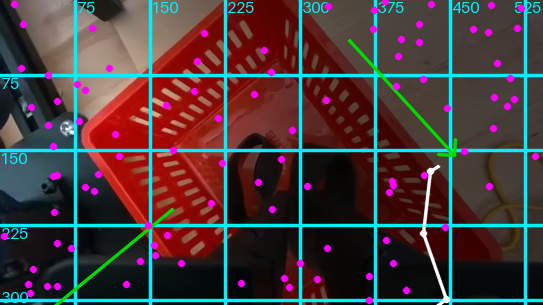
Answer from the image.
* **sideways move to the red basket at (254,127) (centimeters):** left 2.3
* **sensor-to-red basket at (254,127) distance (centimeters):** 17.2
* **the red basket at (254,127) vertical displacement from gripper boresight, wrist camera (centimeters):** up 1.3
